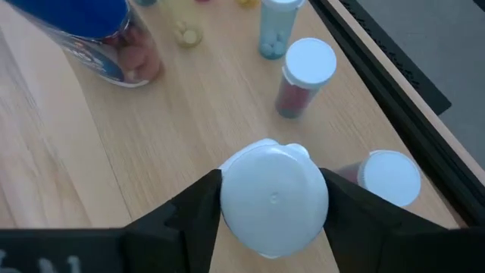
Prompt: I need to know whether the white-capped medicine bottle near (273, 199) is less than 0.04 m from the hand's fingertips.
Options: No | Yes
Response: Yes

